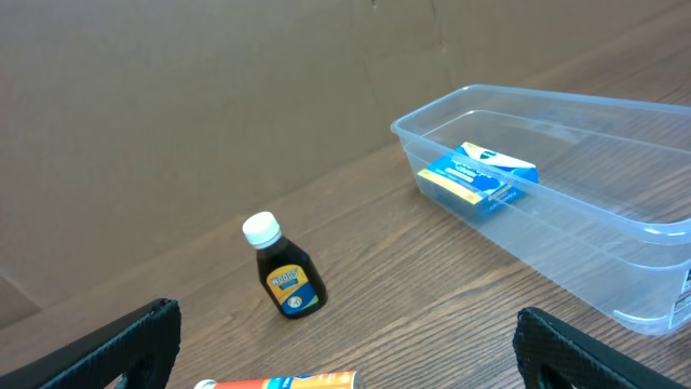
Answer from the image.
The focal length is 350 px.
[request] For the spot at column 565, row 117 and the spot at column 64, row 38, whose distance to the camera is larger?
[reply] the spot at column 64, row 38
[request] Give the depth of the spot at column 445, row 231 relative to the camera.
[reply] 381 mm
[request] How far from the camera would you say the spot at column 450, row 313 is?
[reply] 292 mm
